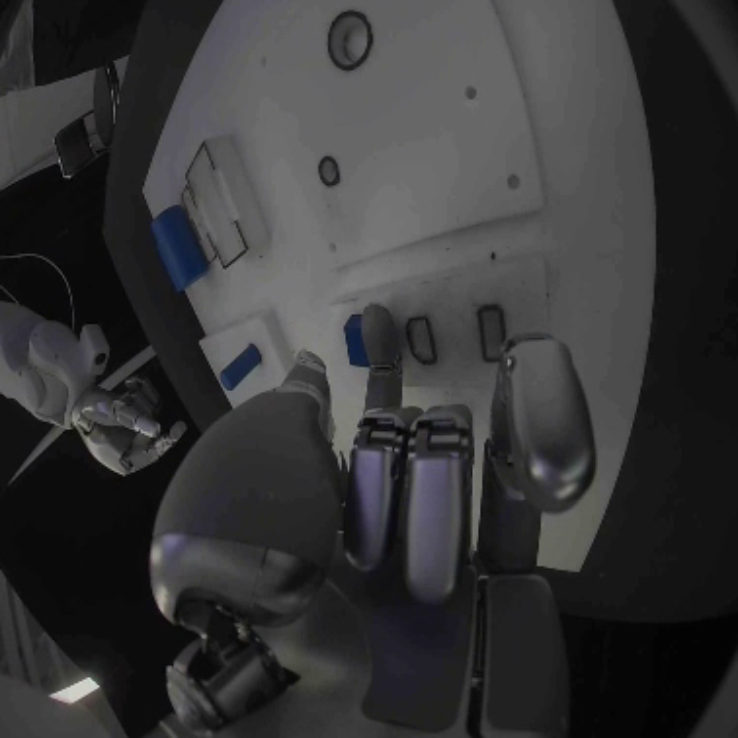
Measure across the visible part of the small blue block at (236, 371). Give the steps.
Physical size ≈ 3.8 cm
Opposite edges: (223, 385), (257, 350)
Size in the image = √((257 − 223)² + (385 − 350)²) = 49 px
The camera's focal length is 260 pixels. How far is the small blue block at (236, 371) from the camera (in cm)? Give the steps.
Distance = focal length × physical size ÷ size in the image = 260 × 3.8 ÷ 49 = 20.2 cm
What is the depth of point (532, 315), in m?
0.093
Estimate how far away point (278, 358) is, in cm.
21.1
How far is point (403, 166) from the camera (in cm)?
9.4
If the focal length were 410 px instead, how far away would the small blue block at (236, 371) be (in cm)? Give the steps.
Distance = focal length × physical size ÷ size in the image = 410 × 3.8 ÷ 49 = 31.8 cm
